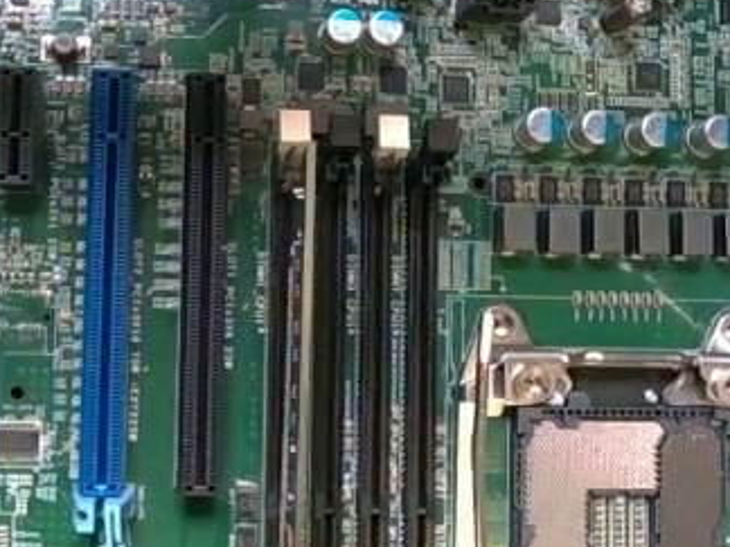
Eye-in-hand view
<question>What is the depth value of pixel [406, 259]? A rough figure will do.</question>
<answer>20 cm</answer>
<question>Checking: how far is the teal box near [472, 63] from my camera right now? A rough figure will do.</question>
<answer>No teal box in view, so I can't say.</answer>
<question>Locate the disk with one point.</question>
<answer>I don't see the disk anywhere in the frame.</answer>
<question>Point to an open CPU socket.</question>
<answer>[625, 536]</answer>
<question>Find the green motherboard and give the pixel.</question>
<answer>[25, 298]</answer>
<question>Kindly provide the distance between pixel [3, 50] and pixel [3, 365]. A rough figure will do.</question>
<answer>7 cm</answer>
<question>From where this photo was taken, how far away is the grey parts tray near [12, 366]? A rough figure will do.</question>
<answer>I can't spot any grey parts tray.</answer>
